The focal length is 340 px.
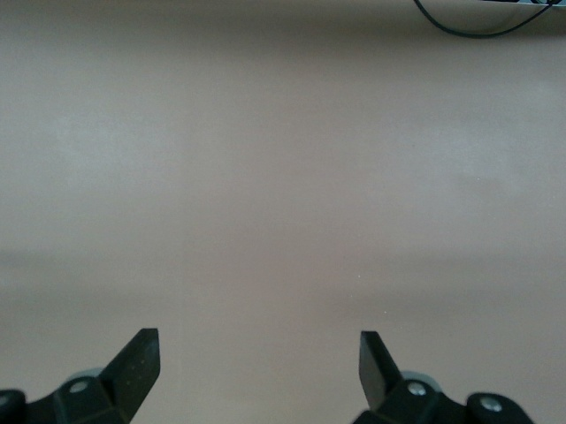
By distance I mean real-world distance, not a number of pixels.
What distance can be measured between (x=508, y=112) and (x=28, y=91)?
0.786 metres

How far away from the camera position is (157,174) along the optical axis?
561 mm

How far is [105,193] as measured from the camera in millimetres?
561

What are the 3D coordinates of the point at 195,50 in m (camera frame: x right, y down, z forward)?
(-0.143, -0.261, 0.544)

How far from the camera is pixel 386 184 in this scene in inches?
22.65

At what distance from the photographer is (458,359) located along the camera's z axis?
0.608 m

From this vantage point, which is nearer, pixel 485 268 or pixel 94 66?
pixel 94 66

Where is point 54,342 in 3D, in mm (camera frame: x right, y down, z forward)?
(-396, 221, 581)

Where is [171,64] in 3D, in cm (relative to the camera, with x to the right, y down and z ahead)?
(-18.3, -23.8, 54.5)

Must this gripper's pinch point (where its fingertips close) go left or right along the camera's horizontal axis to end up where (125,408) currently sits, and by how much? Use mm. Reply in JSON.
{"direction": "left", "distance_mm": 45}

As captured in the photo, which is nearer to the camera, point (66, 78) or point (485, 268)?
point (66, 78)

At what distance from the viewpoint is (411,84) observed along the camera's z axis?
1.842 ft

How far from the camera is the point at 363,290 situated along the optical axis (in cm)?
59.1

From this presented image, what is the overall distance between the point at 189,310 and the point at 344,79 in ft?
1.526

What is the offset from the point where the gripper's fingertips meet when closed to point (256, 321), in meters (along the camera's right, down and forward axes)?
(-0.040, 0.126, 0.426)

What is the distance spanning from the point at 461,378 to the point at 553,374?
0.169m

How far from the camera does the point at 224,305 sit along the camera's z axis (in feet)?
1.920

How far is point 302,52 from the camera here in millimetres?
550

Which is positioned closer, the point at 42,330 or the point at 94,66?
the point at 94,66

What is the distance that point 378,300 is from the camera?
23.36 inches

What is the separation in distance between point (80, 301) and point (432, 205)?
2.031ft

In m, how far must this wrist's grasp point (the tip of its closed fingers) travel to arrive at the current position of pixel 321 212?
0.423

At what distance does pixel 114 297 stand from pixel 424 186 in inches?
22.00

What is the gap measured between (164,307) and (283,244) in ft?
0.755

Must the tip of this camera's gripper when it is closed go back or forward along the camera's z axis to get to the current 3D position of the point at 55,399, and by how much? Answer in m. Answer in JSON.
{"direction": "back", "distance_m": 0.064}
